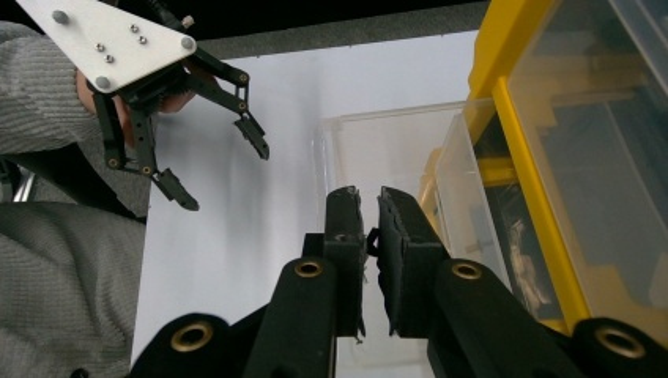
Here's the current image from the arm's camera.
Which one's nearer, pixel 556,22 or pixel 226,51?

pixel 556,22

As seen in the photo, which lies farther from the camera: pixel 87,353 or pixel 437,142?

pixel 87,353

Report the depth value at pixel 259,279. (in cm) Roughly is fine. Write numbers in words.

thirty-five centimetres

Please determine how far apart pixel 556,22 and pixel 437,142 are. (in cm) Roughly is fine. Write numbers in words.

nine centimetres

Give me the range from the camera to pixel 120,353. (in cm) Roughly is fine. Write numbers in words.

thirty-nine centimetres

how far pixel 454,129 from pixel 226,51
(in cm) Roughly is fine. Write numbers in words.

one hundred thirty-four centimetres

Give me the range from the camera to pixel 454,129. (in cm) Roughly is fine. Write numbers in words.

nineteen centimetres

